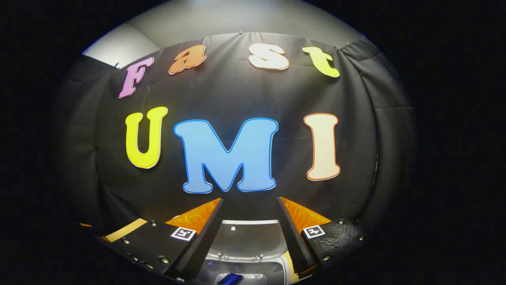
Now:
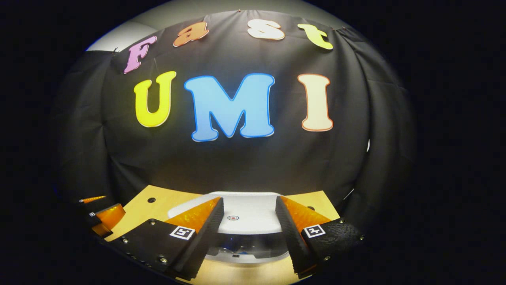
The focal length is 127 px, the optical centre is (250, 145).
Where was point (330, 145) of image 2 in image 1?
[335, 188]
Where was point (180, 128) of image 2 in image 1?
[172, 173]
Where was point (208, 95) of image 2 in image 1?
[200, 144]
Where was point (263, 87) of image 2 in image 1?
[265, 135]
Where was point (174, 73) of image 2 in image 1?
[165, 109]
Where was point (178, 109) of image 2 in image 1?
[169, 152]
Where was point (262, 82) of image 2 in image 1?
[264, 128]
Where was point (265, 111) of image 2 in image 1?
[267, 164]
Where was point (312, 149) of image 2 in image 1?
[317, 197]
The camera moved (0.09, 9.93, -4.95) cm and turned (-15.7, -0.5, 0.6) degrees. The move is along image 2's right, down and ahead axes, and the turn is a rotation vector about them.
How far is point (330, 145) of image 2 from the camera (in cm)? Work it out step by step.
In image 1: (335, 188)
Lens distortion: too large to triangulate
Depth by eye ≈ 53.8 cm
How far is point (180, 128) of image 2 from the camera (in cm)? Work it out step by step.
In image 1: (172, 173)
Lens distortion: too large to triangulate
Depth by eye ≈ 47.3 cm
